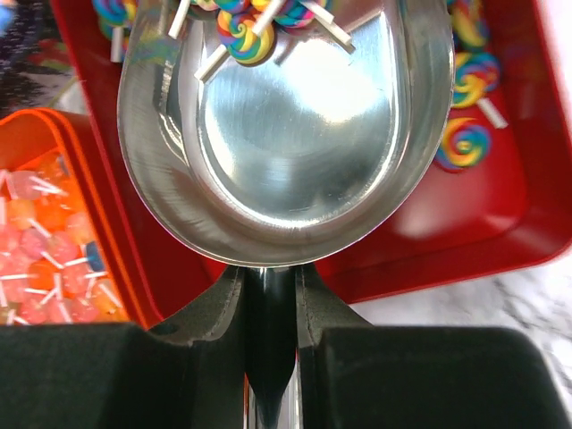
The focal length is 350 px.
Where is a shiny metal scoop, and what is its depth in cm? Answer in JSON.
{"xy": [269, 164], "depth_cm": 13.7}
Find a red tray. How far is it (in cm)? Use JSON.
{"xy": [493, 218], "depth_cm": 17.3}
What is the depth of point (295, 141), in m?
0.134
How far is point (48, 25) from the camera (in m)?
0.183
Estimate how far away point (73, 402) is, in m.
0.030
